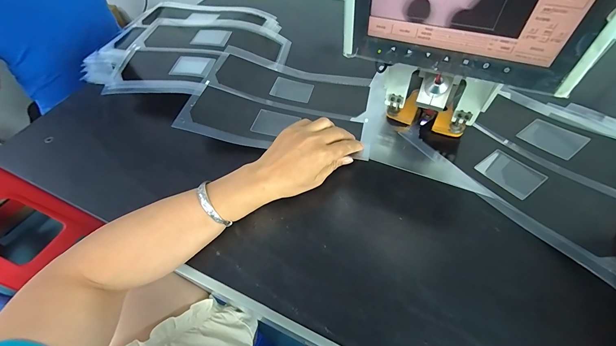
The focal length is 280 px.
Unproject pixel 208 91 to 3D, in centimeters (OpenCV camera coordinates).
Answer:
(-16.2, -13.4, 46.5)

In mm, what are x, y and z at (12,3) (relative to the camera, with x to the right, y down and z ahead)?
(-720, -413, 694)

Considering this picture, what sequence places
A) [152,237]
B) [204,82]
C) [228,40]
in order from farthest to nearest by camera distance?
1. [228,40]
2. [204,82]
3. [152,237]

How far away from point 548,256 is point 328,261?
0.770ft

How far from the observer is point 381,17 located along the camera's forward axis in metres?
0.282

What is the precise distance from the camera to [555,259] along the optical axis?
0.989ft

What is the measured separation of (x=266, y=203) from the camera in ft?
1.168

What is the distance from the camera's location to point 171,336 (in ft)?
1.276

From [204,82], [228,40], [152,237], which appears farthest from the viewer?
[228,40]

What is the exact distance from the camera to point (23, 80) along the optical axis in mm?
706

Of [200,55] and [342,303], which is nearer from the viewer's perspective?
[342,303]

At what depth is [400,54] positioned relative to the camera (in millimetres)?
298

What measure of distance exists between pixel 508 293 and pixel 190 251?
343mm

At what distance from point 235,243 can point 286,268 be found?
71 mm

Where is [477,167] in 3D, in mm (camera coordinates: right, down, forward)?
(233, -8, 390)

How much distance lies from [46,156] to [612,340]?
755mm

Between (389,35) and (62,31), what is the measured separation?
0.892 meters

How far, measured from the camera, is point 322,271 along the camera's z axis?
1.051 ft

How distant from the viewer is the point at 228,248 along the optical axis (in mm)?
344

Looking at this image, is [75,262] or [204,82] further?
[204,82]

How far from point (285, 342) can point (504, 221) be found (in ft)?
2.871

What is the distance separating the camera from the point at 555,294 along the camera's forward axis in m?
0.285

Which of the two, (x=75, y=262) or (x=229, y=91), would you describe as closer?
(x=75, y=262)
